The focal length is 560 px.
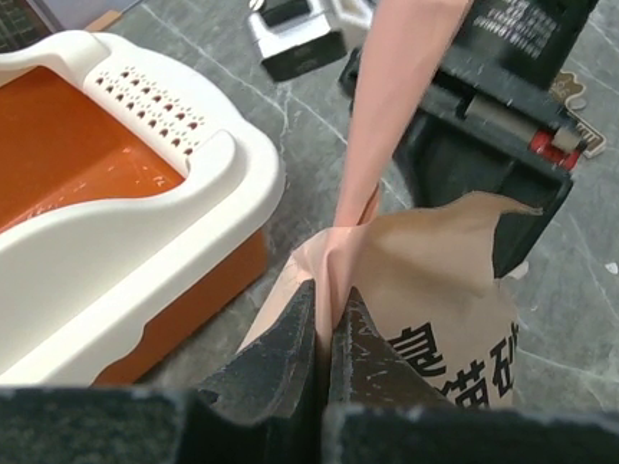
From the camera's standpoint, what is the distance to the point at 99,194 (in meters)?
0.52

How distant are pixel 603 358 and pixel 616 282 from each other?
61 mm

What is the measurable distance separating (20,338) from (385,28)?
0.26m

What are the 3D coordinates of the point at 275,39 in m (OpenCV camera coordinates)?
(-0.015, -0.086, 0.253)

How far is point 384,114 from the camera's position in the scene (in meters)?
0.13

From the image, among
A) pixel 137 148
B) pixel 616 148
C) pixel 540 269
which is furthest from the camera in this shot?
pixel 137 148

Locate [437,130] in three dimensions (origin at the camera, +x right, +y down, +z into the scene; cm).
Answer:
(5.1, -4.1, 22.1)

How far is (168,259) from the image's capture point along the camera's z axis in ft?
1.06

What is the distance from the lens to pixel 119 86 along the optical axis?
0.44m

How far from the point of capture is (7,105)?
1.553 ft

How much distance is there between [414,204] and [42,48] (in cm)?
36.6

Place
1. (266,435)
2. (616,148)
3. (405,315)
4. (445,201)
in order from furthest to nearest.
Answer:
(616,148) → (445,201) → (405,315) → (266,435)

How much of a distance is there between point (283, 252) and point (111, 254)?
0.548 ft

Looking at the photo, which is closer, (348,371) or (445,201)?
(348,371)

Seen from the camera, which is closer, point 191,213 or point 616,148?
point 191,213

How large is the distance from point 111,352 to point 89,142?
27.6cm

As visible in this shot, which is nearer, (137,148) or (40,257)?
(40,257)

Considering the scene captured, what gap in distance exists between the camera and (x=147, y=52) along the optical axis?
460 millimetres

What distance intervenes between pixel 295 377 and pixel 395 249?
2.90 inches

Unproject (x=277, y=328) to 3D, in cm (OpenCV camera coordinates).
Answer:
(-0.6, 1.9, 11.0)

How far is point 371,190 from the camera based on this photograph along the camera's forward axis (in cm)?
12.9

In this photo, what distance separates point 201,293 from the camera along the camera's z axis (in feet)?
1.24

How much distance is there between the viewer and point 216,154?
34.7 cm
